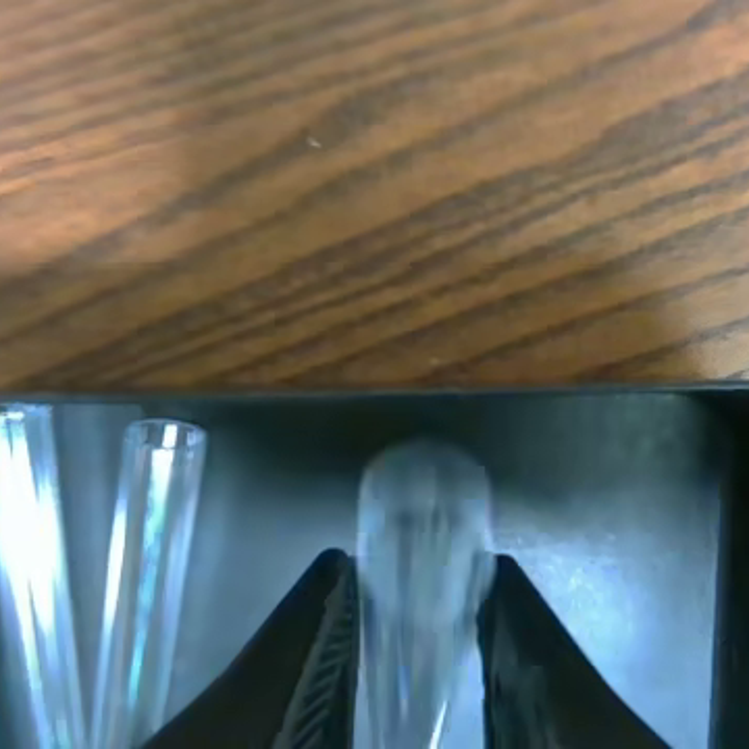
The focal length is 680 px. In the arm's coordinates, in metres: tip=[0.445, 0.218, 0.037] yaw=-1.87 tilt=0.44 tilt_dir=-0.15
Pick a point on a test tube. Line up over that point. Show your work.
Test tube: pixel (157, 502)
Going straight down, the gripper lands at: (454, 477)
Offset right in the image ≈ -0.070 m
Offset up in the image ≈ -0.008 m
Image right, in the arm's axes = (cos(yaw), sin(yaw)) = (cos(-1.87), sin(-1.87)) = (-0.295, -0.956)
Image up, in the arm's axes = (-sin(yaw), cos(yaw)) = (0.956, -0.295)
Move = offset right * image right + offset up * image up = -0.070 * (-0.295, -0.956) + (-0.008) * (0.956, -0.295) = (0.013, 0.069) m
New position = tip + move = (0.445, 0.218) + (0.013, 0.069) = (0.458, 0.287) m
Length of the move = sqrt(0.013^2 + 0.069^2) = 0.070 m
Lined up already (within 0.02 m)? 0.070 >= 0.02, so no
